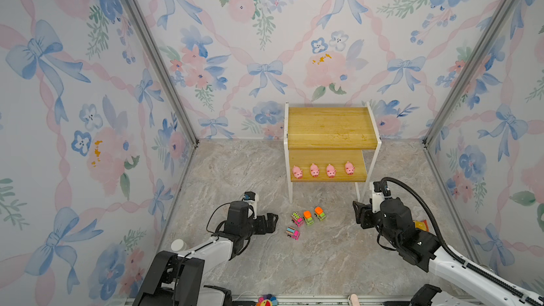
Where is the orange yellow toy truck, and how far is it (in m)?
(318, 213), 0.946 m
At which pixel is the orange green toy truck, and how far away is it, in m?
(307, 216), 0.936 m
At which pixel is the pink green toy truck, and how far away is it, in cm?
(296, 219), 93.0 cm
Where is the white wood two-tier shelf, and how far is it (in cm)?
(322, 144), 76.2 cm
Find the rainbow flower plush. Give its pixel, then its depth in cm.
(267, 305), 76.2 cm
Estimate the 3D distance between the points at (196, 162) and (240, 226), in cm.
57.4
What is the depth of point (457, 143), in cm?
103.9
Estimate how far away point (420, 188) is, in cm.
105.3
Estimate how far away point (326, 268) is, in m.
0.85
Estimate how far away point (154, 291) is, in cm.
43.6
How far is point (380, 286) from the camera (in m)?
0.81
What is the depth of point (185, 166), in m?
1.19
